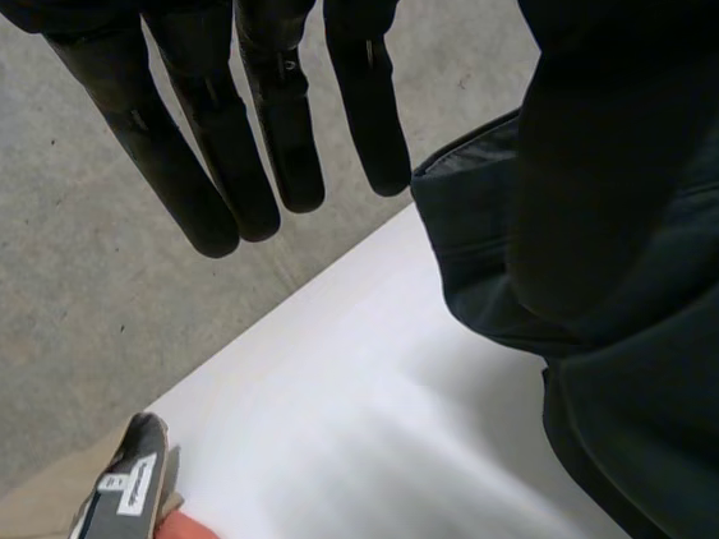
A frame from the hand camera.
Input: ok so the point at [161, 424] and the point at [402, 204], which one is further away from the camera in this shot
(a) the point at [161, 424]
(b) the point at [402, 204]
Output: b
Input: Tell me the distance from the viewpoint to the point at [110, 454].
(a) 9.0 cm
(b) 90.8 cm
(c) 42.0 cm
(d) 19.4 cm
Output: c
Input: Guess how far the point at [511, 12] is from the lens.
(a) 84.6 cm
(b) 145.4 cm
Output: a
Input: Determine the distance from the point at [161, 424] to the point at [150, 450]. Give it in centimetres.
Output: 2.6 cm
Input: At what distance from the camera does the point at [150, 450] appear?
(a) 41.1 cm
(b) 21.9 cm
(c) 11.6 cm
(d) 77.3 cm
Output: a
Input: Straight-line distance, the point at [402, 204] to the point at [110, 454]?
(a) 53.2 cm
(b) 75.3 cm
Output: a
